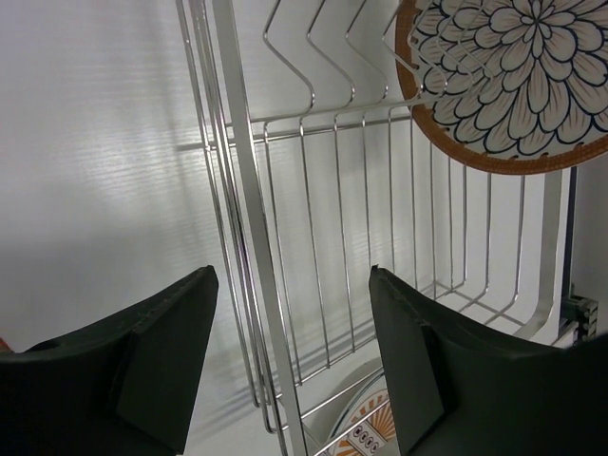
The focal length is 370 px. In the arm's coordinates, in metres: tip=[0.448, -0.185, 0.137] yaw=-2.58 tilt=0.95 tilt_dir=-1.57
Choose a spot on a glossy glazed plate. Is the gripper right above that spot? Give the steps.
Glossy glazed plate: pixel (524, 61)
Spot straight below the gripper: (273, 269)
Error right in the image ≈ 0.196 m
Error up in the image ≈ 0.119 m
Image right, in the arm's axes = (cos(yaw), sin(yaw)) = (cos(-2.58), sin(-2.58)) = (-0.846, -0.533)
Image up, in the arm's axes = (-sin(yaw), cos(yaw)) = (0.533, -0.846)
Move = error right × image right + error up × image up = 0.196 × (-0.846, -0.533) + 0.119 × (0.533, -0.846) = (-0.102, -0.205) m
New position = tip + move = (0.448, -0.185) + (-0.102, -0.205) = (0.346, -0.390) m
Length of the move = √((-0.102)² + (-0.205)²) = 0.229 m
Lined up (within 0.02 m)? 0.229 ≥ 0.02, so no
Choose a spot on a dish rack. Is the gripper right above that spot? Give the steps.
Dish rack: pixel (330, 185)
Spot straight below the gripper: (273, 269)
Error right in the image ≈ 0.121 m
Error up in the image ≈ 0.036 m
Image right, in the arm's axes = (cos(yaw), sin(yaw)) = (cos(-2.58), sin(-2.58)) = (-0.846, -0.533)
Image up, in the arm's axes = (-sin(yaw), cos(yaw)) = (0.533, -0.846)
Move = error right × image right + error up × image up = 0.121 × (-0.846, -0.533) + 0.036 × (0.533, -0.846) = (-0.083, -0.095) m
New position = tip + move = (0.448, -0.185) + (-0.083, -0.095) = (0.365, -0.280) m
Length of the move = √((-0.083)² + (-0.095)²) = 0.126 m
Lined up (within 0.02 m)? 0.126 ≥ 0.02, so no
